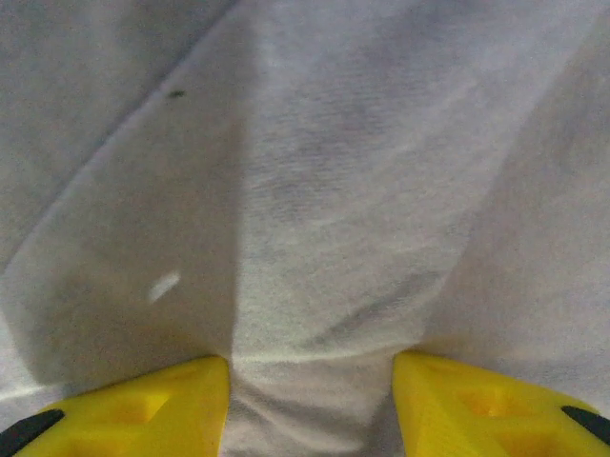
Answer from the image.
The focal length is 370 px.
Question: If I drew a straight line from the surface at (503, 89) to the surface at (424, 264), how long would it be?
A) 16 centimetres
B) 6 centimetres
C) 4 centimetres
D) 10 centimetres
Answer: C

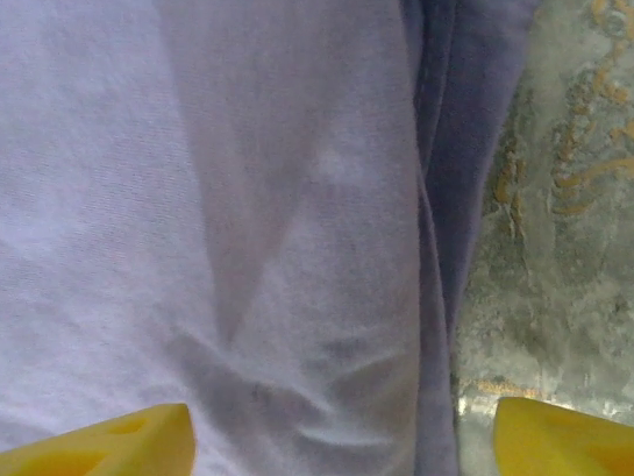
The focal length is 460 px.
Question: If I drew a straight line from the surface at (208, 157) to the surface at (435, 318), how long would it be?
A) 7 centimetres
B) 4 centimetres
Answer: A

